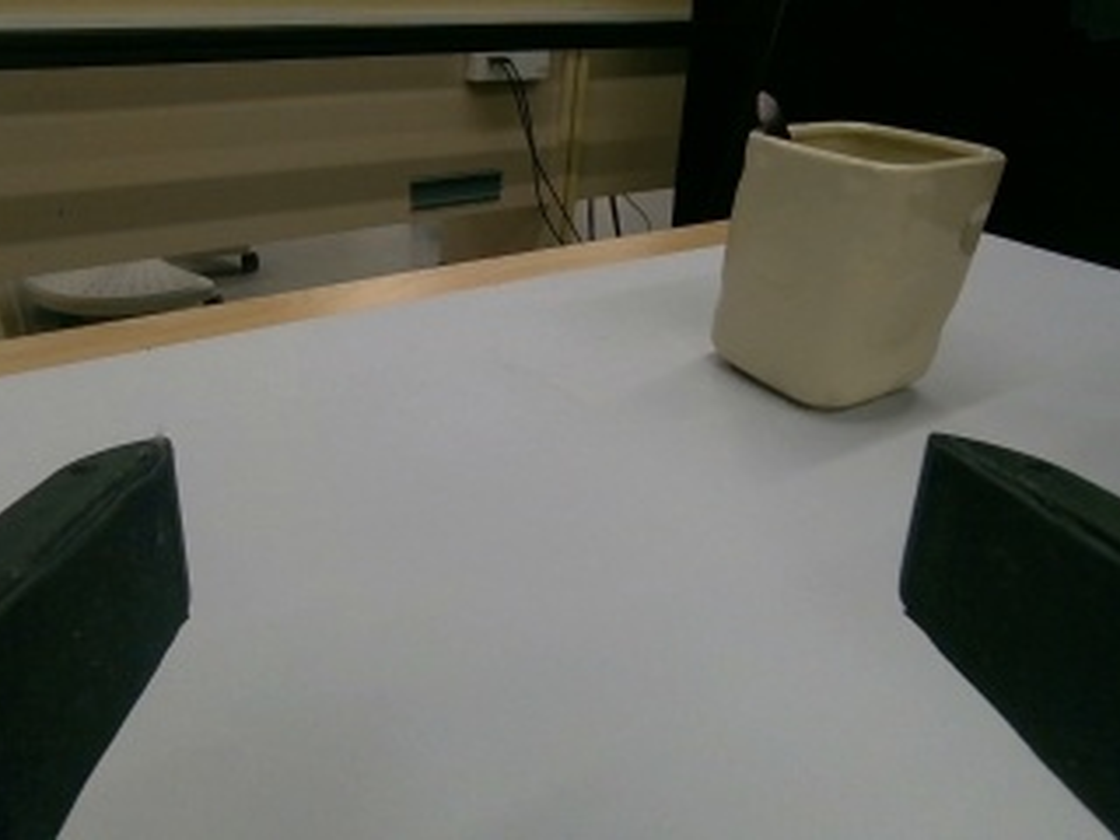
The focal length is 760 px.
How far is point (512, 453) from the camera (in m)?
0.306
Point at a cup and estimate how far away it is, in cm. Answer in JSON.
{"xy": [852, 260], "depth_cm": 29.6}
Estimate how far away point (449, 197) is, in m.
1.590
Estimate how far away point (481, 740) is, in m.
0.192
